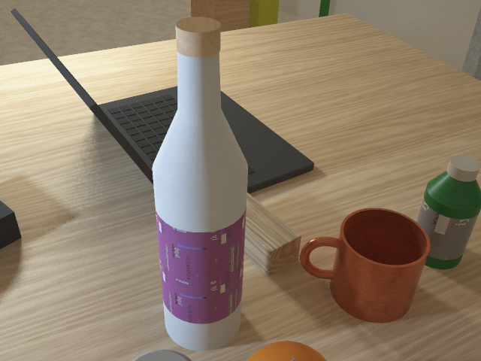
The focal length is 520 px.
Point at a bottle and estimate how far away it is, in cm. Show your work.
Position in the image: (450, 211)
Edge pixels: (430, 266), (467, 156)
Size in the image = sqrt((467 - 430)^2 + (266 - 156)^2) = 116 px
Physical size ≈ 13.2 cm
Distance from the camera = focal length * physical size / size in the image = 520 * 13.2 / 116 = 59.2 cm
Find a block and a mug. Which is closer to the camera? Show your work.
Block: pixel (269, 238), depth ≈ 56.7 cm
Mug: pixel (368, 278), depth ≈ 49.5 cm
Comparison: 49.5 < 56.7
Closer to the camera: mug
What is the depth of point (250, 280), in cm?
56.8
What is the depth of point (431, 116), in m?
0.881
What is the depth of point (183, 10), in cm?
386.8
